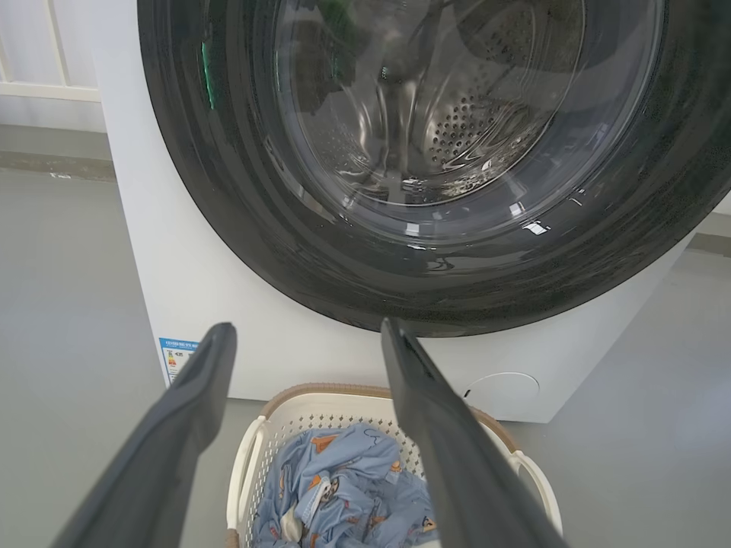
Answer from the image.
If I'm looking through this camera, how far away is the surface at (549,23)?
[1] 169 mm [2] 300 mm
2
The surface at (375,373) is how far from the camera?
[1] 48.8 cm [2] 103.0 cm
1
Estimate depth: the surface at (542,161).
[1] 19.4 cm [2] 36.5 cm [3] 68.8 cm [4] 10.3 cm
2
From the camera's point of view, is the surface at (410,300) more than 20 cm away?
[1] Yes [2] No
1
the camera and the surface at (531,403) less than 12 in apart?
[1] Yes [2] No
2
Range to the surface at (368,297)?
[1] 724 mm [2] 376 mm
2
